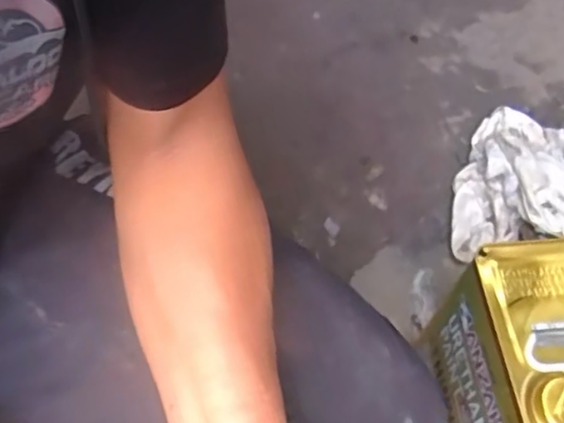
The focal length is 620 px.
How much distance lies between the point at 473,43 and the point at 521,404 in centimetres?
70.4

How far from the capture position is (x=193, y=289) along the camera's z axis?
359mm

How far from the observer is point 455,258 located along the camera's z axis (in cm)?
75.9

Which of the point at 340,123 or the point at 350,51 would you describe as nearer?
the point at 340,123

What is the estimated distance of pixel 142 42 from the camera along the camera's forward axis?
30.9 cm

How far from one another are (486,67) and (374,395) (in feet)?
2.354

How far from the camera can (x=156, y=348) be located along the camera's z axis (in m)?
0.360

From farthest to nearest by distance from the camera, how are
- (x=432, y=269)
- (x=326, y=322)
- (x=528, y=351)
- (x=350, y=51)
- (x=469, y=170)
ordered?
(x=350, y=51) > (x=469, y=170) > (x=432, y=269) > (x=528, y=351) > (x=326, y=322)

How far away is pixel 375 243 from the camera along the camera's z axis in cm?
77.4

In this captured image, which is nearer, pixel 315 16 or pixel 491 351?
pixel 491 351

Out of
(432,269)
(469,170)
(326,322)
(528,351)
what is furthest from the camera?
(469,170)

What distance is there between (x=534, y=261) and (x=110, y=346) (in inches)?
12.99

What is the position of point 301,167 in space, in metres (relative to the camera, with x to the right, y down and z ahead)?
(0.027, -0.059, 0.826)

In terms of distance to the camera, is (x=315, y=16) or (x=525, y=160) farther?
(x=315, y=16)

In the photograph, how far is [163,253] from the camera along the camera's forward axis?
0.367m

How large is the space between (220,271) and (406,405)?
0.149 m

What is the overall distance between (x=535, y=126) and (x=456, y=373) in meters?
0.459

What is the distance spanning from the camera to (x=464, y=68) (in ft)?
3.168

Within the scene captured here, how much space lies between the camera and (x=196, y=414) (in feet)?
1.116

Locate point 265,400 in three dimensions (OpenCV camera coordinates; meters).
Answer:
(-0.009, 0.101, 0.338)

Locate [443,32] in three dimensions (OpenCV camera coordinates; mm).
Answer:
(264, -292, 993)

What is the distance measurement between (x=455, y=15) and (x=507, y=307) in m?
0.676

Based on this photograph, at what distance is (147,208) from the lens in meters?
0.375
